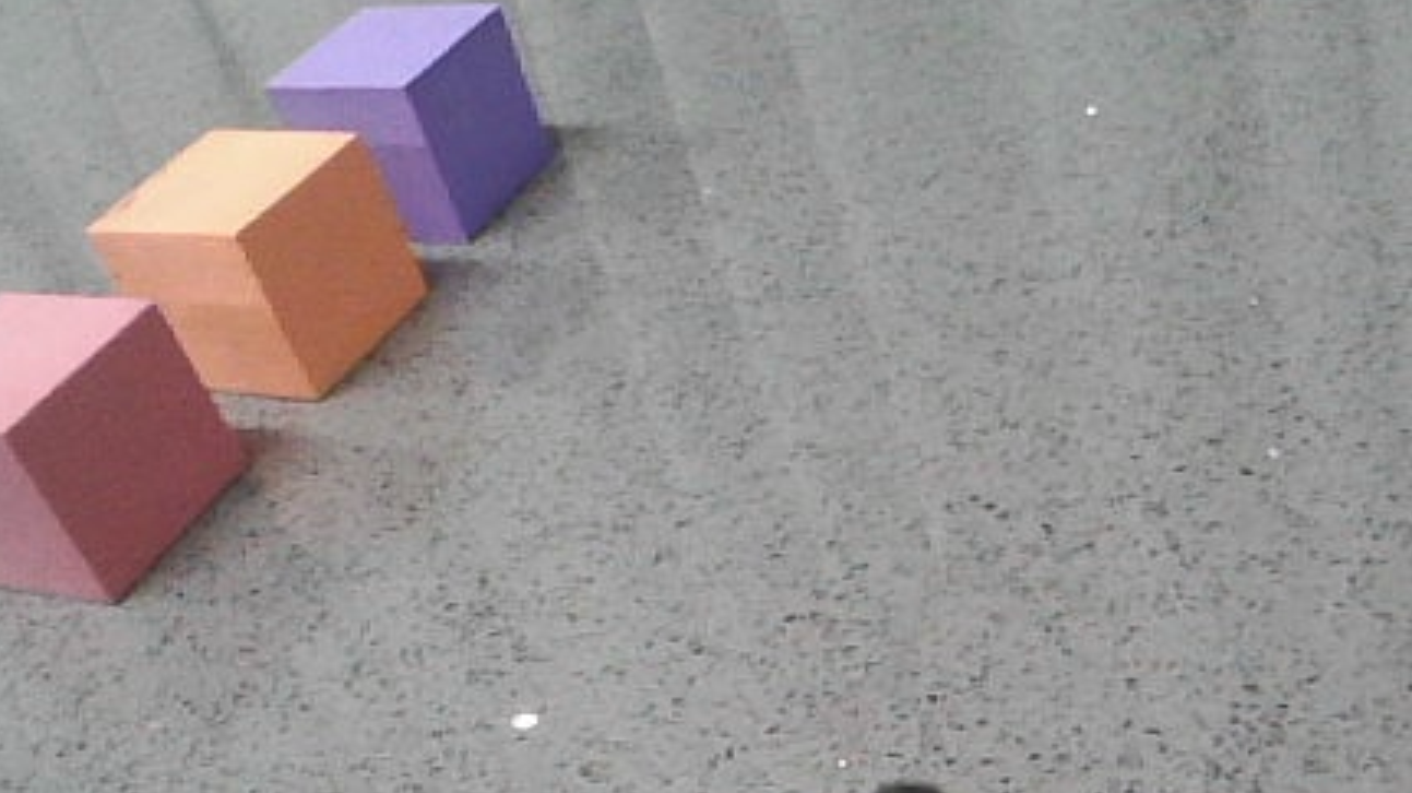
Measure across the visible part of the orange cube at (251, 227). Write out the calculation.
Physical size ~ 8.7 cm
Edge pixels: (187, 147), (359, 362)
Size in pixels = sqrt((359 - 187)**2 + (362 - 147)**2) = 275 px
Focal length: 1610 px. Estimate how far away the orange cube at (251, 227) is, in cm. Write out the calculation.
Depth = focal length * physical size / size in pixels = 1610 * 8.7 / 275 = 50.9 cm
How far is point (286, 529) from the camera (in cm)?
45.0
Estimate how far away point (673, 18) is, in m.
0.676
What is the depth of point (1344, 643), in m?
0.340
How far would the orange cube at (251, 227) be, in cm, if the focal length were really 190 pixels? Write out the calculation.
Depth = focal length * physical size / size in pixels = 190 * 8.7 / 275 = 6.0 cm
